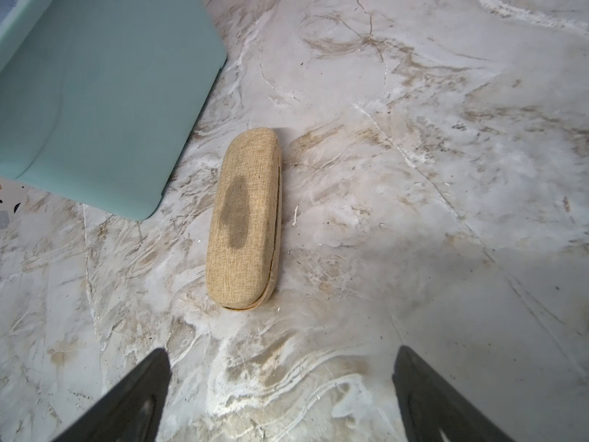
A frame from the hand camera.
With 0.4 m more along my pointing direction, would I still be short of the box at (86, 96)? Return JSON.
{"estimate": false}
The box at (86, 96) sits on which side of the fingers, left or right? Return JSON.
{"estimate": "left"}
